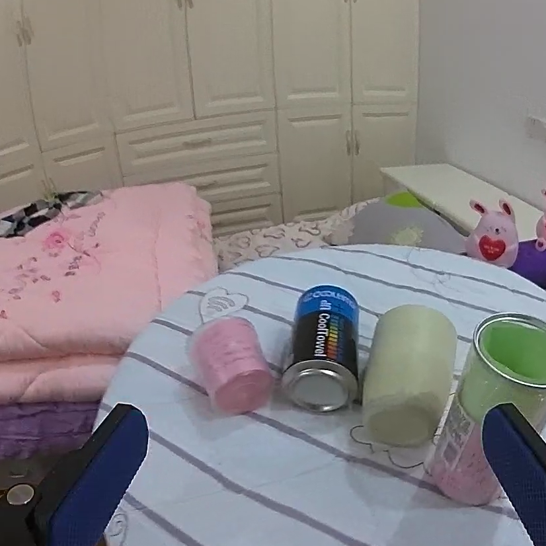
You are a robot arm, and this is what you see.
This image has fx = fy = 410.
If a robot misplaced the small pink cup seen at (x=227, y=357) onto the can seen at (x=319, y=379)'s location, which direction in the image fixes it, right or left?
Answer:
Left
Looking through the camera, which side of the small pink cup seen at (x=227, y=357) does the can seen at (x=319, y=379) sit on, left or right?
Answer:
Right
